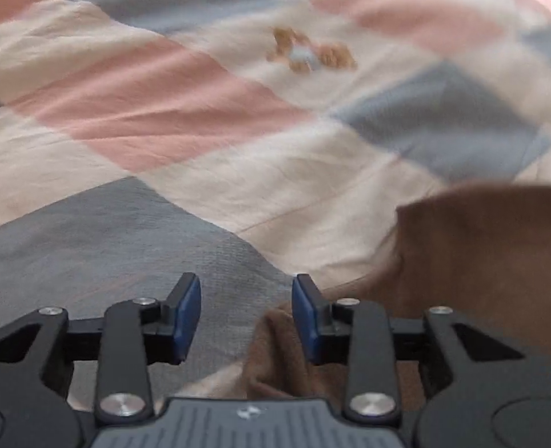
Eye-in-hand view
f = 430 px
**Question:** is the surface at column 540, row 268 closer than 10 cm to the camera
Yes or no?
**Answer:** No.

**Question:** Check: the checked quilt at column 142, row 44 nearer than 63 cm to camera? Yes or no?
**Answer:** Yes.

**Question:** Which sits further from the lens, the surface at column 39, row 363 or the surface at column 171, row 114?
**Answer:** surface at column 171, row 114

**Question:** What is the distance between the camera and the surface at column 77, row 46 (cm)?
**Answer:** 28.2

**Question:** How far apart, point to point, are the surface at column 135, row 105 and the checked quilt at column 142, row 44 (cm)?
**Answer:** 6.3

